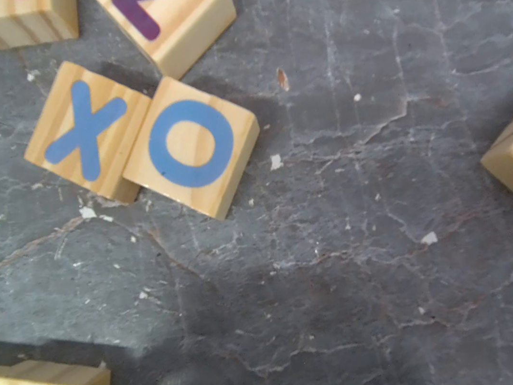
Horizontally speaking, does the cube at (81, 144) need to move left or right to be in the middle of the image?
Right.
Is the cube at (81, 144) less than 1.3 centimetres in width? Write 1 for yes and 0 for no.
0
